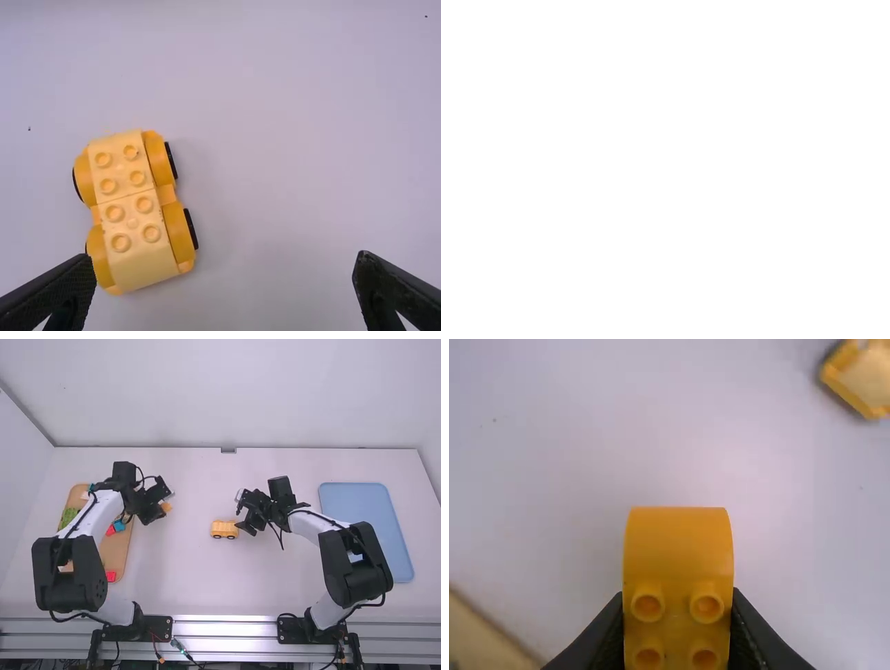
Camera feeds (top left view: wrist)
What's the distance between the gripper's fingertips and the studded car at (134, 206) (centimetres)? 7.2 cm, roughly.
